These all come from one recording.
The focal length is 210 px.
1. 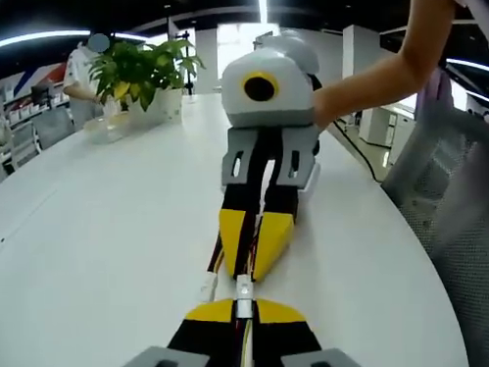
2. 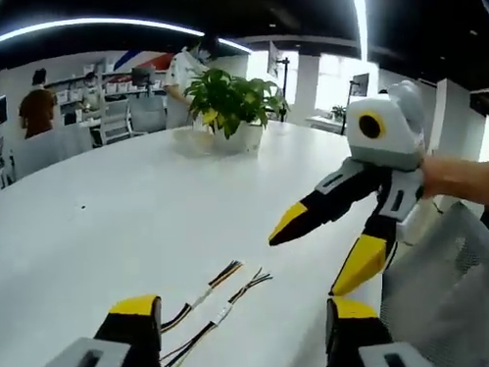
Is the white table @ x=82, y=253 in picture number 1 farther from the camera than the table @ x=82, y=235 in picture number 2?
no
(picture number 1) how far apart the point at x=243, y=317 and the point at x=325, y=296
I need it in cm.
6.5
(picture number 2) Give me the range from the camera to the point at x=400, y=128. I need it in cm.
13.2
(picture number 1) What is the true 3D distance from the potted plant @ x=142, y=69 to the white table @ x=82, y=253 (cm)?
55.7
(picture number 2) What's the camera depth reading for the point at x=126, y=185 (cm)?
48.5
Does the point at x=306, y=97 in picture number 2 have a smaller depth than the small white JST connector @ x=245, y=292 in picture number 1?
no
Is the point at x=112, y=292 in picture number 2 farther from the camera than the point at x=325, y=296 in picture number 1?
yes
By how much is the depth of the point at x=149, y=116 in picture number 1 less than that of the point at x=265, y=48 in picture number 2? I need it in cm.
488.2
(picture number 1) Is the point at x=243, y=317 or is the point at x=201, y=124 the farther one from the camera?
point at x=201, y=124
